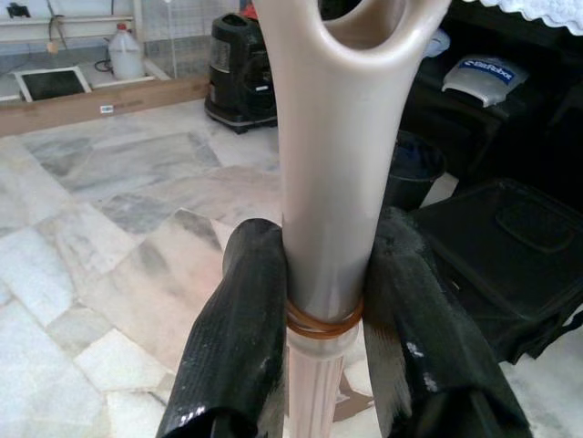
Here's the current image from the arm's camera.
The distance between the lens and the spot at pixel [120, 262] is 100.0 cm.
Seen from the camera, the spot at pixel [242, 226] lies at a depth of 10.3 cm.
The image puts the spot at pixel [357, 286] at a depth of 8.6 cm.
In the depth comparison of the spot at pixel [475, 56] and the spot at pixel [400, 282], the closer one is the spot at pixel [400, 282].
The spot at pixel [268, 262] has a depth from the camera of 7.7 cm.
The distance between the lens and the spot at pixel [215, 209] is 118.8 cm.
